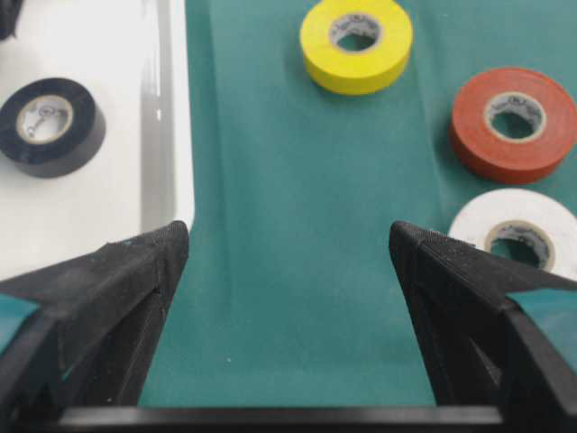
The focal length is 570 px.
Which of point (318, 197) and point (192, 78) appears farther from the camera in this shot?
point (192, 78)

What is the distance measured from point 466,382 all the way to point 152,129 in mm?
306

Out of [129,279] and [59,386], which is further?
[129,279]

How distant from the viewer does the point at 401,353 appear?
0.31m

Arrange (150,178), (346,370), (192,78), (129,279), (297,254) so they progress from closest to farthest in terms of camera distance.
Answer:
(129,279), (346,370), (297,254), (150,178), (192,78)

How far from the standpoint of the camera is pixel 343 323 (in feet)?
1.05

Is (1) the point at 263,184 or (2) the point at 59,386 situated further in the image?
(1) the point at 263,184

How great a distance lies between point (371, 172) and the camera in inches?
14.16

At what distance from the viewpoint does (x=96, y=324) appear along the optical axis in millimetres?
104

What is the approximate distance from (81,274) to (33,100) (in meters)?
0.31

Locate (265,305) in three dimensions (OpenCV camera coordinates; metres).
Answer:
(-0.009, 0.053, 0.329)

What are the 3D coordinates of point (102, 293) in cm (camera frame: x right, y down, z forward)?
(-3.3, 1.5, 10.6)

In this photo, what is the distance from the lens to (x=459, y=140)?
34.4 cm

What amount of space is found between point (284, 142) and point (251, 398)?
16.1 centimetres

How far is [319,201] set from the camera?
1.162ft

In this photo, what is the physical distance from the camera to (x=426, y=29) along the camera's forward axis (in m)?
0.40

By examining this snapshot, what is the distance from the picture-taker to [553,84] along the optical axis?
35.3 cm

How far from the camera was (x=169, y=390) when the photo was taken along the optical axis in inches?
12.32

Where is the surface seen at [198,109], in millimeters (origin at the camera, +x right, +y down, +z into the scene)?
(-56, -70, 391)

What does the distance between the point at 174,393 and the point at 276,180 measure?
14.0 cm

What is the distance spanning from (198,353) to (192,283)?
0.04 metres

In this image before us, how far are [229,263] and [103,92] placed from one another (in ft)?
0.53

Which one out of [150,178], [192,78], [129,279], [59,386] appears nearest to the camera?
[59,386]
